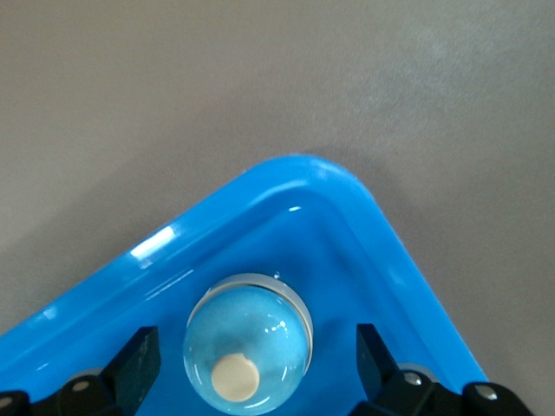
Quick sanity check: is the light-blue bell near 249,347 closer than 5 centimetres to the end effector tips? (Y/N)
Y
